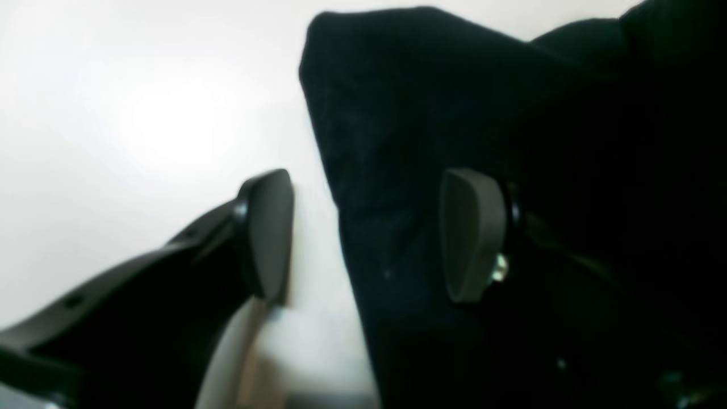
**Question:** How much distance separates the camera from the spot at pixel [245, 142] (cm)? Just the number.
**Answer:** 11.4

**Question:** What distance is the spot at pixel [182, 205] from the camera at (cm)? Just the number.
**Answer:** 10.7

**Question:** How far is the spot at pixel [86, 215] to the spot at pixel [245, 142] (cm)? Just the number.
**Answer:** 5.6

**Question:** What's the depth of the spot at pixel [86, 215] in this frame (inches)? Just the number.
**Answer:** 3.9

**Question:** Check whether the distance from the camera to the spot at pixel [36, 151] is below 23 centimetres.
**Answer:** yep

